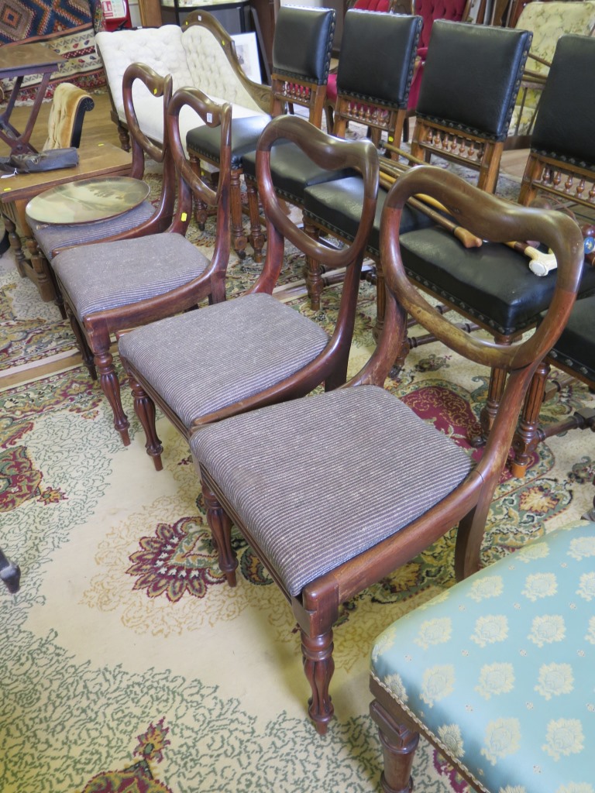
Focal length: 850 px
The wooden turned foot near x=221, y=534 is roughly 0.04 m across.
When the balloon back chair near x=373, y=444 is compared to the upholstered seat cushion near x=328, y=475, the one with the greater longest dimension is the balloon back chair.
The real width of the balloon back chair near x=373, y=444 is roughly 0.41 m.
